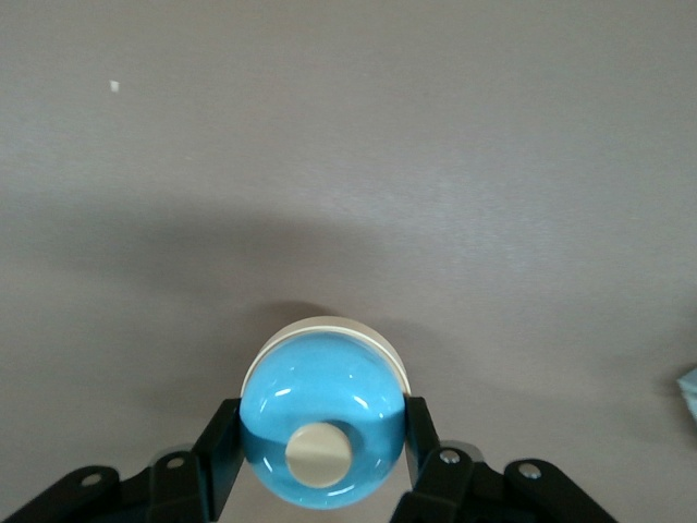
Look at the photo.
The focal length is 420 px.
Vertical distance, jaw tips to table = 4 centimetres
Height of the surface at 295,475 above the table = 8 centimetres
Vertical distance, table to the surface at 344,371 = 7 centimetres
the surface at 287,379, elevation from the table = 7 centimetres
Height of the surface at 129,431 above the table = 0 centimetres
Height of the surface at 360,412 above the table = 7 centimetres
